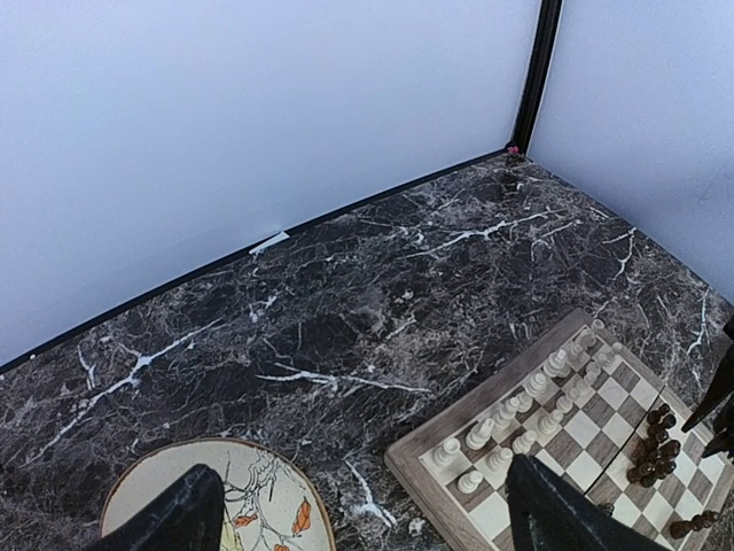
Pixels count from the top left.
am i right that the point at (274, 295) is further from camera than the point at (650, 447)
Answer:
Yes
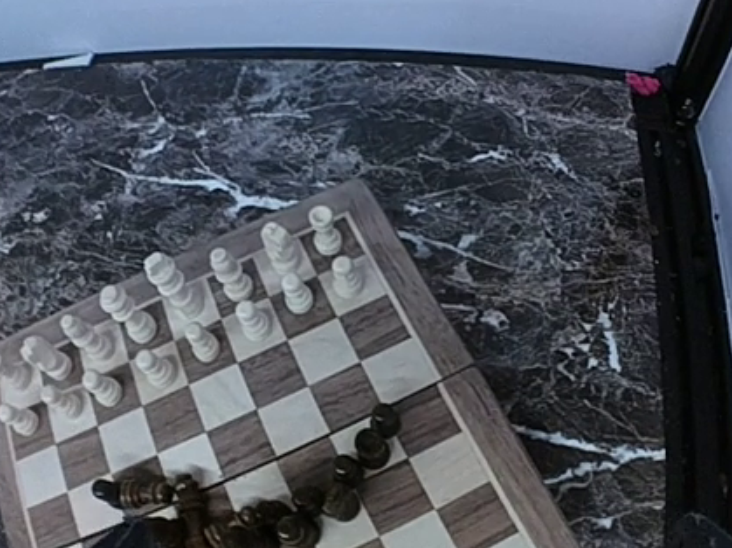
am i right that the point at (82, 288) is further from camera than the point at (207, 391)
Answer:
Yes
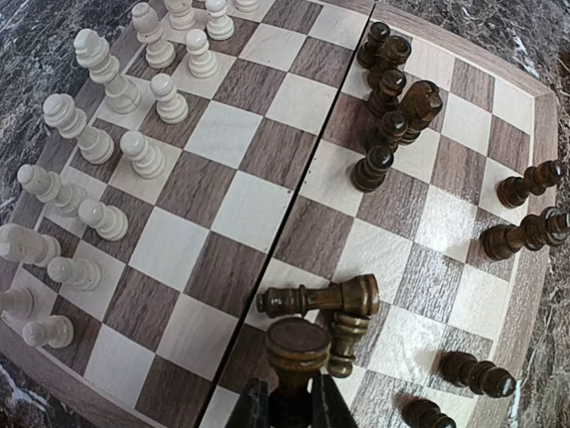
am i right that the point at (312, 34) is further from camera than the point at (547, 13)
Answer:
No
